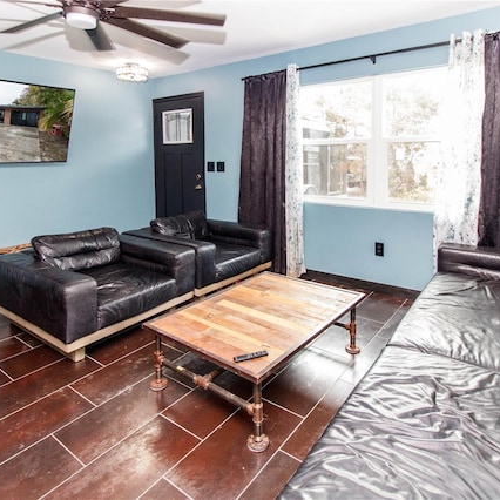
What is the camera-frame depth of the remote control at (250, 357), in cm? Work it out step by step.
Opposite edges: (233, 360), (268, 352)
Physical span across the view ≈ 16.9 cm
Span in the image = √((268 − 233)² + (360 − 352)²) = 36 px
Focal length ≈ 410 px
Depth = focal length × physical span ÷ span in the image = 410 × 16.9 ÷ 36 = 192.5 cm
